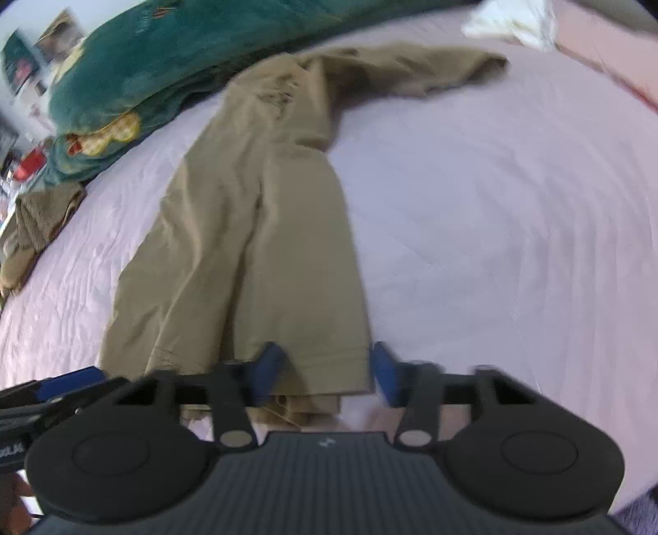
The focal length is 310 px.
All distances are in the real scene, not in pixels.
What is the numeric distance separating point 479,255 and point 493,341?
0.052m

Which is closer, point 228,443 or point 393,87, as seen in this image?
point 228,443

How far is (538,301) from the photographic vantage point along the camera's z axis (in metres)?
0.138

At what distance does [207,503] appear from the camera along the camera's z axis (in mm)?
38

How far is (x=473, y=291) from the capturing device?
0.511ft

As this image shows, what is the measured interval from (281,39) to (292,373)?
0.734m

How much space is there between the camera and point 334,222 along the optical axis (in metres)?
0.192

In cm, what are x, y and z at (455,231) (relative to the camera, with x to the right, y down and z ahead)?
(8.0, -2.8, 17.7)

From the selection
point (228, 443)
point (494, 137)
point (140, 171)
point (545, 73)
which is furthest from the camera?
point (140, 171)

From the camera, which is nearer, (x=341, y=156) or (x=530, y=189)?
(x=530, y=189)

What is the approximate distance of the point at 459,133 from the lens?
227 millimetres

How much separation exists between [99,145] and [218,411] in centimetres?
88.5

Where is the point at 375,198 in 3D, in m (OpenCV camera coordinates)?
(0.035, -0.057, 0.215)

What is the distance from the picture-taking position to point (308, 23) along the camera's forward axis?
20.33 inches

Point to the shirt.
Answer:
[255,213]

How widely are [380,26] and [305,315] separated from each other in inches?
30.03

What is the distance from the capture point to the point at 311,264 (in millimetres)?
163

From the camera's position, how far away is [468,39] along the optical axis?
1.228ft
